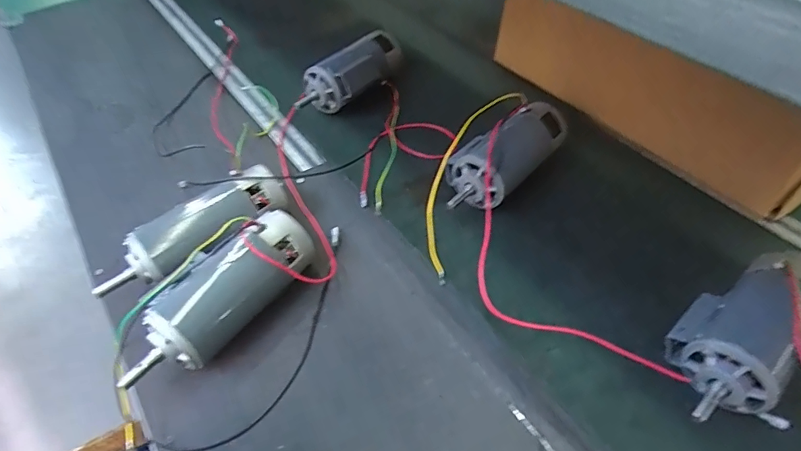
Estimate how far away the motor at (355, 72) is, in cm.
81.6
